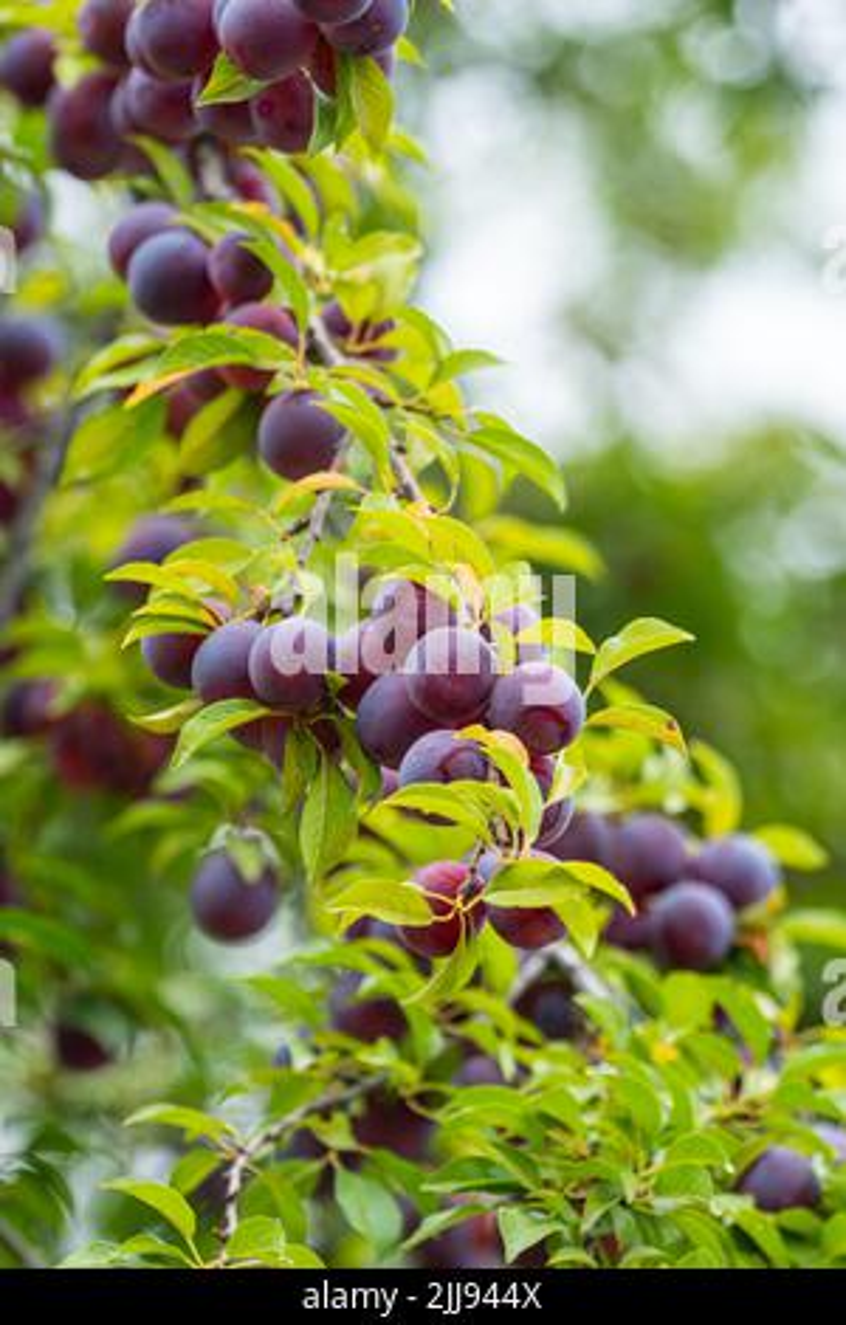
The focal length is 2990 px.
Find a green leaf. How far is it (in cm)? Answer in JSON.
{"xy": [328, 818], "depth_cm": 103.2}
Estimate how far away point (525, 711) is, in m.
0.993
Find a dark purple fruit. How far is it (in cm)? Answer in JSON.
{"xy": [537, 706], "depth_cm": 99.2}
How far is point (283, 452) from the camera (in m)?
1.146
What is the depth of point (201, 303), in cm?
122.0
